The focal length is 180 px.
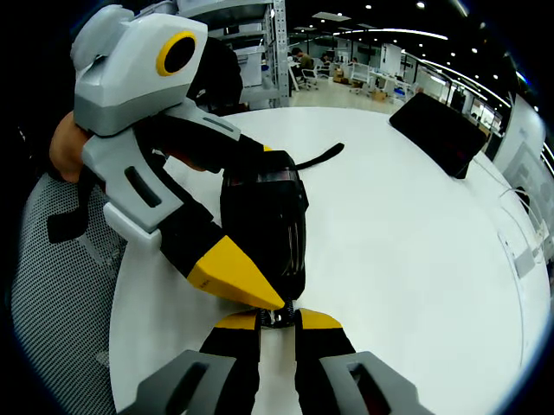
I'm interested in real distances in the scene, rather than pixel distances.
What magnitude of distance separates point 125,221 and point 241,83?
106.6cm

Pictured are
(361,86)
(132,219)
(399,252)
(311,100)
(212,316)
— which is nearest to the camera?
(132,219)

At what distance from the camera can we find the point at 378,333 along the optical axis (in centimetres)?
10.6

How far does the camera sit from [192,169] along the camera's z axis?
25.9cm

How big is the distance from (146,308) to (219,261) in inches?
5.23

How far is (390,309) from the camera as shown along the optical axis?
11.6 cm

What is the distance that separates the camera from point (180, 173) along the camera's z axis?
0.844 feet

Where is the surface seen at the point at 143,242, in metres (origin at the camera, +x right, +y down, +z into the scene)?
(-0.057, 0.010, 0.061)

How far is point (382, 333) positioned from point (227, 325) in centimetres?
11.5

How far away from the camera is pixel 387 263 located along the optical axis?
0.142 metres

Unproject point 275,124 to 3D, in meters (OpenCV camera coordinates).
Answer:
(-0.008, -0.190, 0.335)

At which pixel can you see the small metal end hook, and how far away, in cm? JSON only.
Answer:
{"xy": [280, 314], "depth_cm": 11.2}

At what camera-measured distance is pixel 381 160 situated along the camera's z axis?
0.232 m

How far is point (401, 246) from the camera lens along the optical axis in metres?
0.149

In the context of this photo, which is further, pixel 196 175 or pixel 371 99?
pixel 371 99

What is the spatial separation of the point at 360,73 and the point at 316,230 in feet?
14.514

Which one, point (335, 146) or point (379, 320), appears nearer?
point (379, 320)

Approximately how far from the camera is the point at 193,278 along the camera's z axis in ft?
0.249
